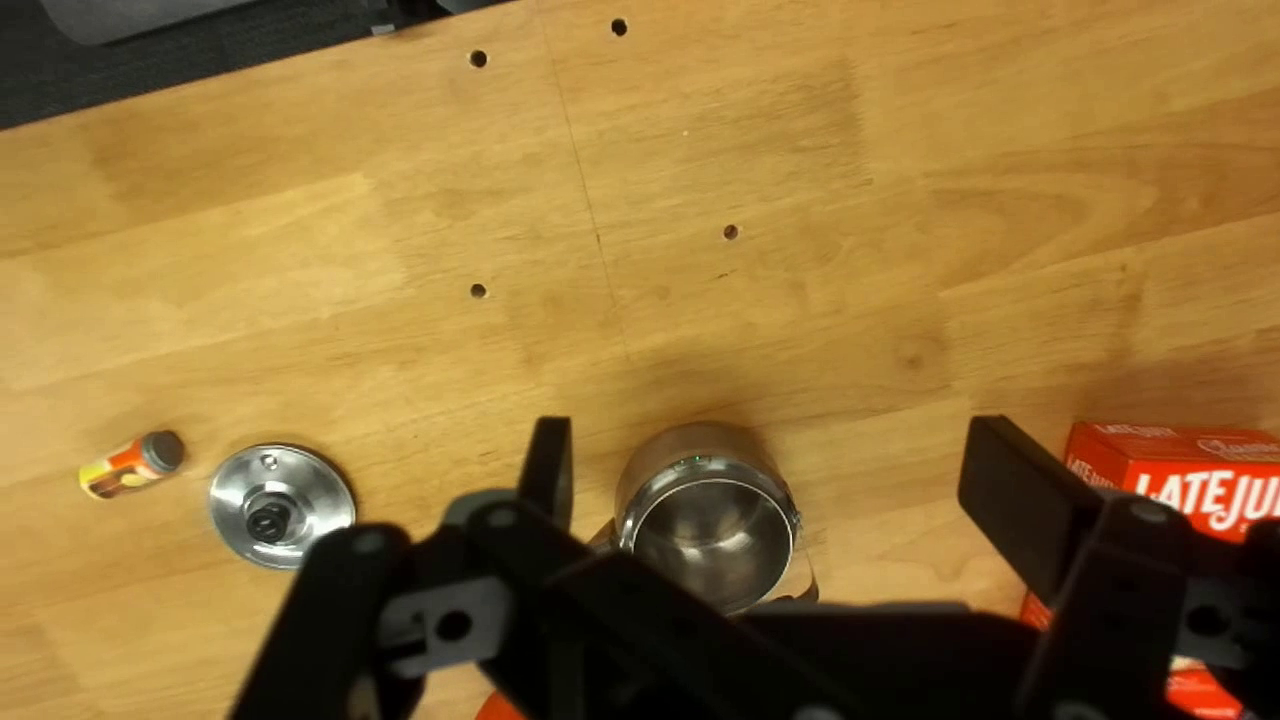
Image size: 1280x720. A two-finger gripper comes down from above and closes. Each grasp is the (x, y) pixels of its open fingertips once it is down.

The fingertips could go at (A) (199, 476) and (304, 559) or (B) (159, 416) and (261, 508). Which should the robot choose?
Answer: A

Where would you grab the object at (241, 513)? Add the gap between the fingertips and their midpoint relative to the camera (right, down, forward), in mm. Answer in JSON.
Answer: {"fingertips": [[212, 453], [328, 532]], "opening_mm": 90, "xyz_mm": [-246, 87, 489]}

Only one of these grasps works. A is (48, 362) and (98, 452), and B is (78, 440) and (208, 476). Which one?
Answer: B

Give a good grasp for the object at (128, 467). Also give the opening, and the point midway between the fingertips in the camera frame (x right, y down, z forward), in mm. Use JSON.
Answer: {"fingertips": [[120, 428], [166, 485]], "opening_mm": 46, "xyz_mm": [-324, 62, 478]}

